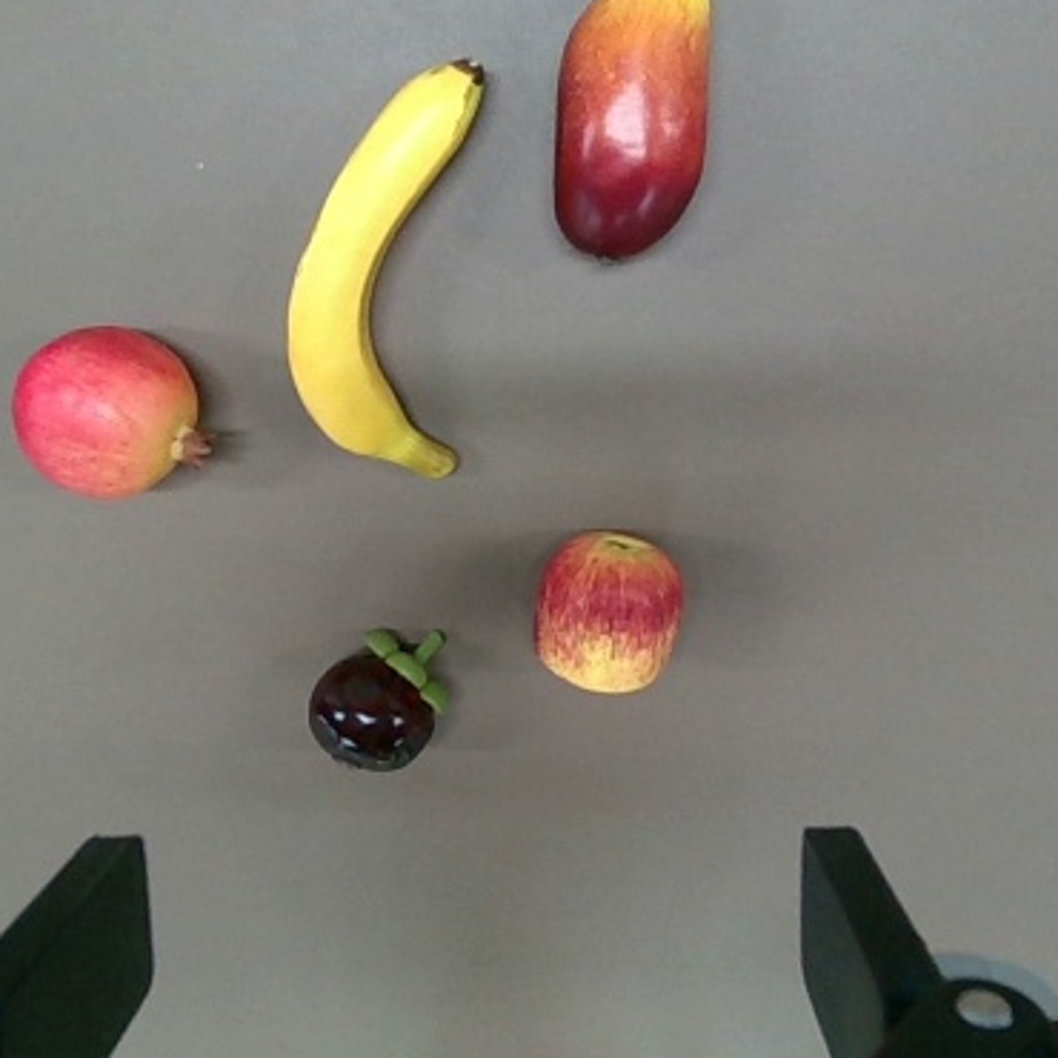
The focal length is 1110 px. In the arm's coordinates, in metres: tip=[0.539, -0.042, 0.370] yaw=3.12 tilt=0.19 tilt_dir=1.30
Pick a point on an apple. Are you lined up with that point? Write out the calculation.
Apple: pixel (610, 610)
Going straight down, the gripper lands at: (567, 358)
Gap right in the image ≈ 0.020 m
Gap up in the image ≈ -0.103 m
Image right, in the arm's axes = (cos(yaw), sin(yaw)) = (cos(3.12), sin(3.12)) = (-1.000, 0.022)
Image up, in the arm's axes = (-sin(yaw), cos(yaw)) = (-0.022, -1.000)
Move = gap right × image right + gap up × image up = 0.020 × (-1.000, 0.022) + (-0.103) × (-0.022, -1.000) = (-0.018, 0.103) m
Goal = tip + move = (0.539, -0.042) + (-0.018, 0.103) = (0.521, 0.061) m
Distance to move = √((-0.018)² + 0.103²) = 0.105 m
Lined up (within 0.02 m)? 0.105 ≥ 0.02, so no
